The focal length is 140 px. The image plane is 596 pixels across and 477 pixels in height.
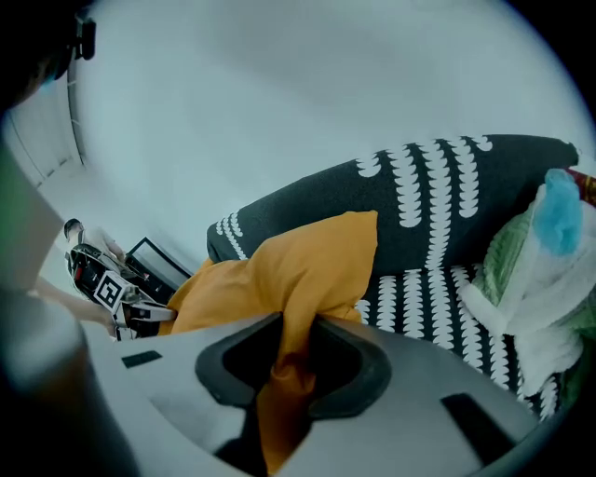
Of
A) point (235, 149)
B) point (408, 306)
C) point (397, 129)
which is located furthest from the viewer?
point (235, 149)

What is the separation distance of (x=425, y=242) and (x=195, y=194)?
828 mm

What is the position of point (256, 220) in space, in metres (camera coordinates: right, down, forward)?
(-0.137, -0.067, 0.439)

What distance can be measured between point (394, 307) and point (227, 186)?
2.058ft

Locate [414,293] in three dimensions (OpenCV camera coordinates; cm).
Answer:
(28.4, 12.7, 27.8)

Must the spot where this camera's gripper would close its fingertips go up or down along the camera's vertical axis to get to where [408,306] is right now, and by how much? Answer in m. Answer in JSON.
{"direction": "down", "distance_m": 0.101}

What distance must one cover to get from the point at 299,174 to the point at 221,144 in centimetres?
26.4

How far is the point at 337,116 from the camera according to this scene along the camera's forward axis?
0.23m

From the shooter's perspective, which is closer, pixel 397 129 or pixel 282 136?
pixel 397 129

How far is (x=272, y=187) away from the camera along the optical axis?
0.41 meters

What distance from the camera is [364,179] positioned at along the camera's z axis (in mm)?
258

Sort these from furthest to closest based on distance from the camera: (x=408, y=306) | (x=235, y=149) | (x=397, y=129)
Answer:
(x=235, y=149) > (x=408, y=306) > (x=397, y=129)

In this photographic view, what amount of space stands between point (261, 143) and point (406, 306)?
0.55 m

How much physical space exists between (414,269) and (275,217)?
1.359ft

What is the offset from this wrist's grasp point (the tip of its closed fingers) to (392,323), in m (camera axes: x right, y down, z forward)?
(0.221, 0.137, 0.155)

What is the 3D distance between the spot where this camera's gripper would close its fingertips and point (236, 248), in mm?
524

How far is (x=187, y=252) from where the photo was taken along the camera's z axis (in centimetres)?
110.7

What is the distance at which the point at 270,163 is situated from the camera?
1.168 feet

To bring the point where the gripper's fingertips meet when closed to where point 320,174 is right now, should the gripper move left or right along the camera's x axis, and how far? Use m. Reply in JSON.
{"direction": "right", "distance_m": 0.058}

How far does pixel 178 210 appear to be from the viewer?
0.66m

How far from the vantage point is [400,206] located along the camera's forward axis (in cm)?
24.6

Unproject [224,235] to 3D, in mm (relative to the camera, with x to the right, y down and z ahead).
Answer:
(-315, -25, 555)

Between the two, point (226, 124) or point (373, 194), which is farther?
point (226, 124)

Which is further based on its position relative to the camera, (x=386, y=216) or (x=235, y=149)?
(x=235, y=149)

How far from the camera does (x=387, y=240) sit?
29.5cm

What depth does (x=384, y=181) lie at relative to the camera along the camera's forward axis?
241 mm

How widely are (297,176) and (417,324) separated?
1.518ft
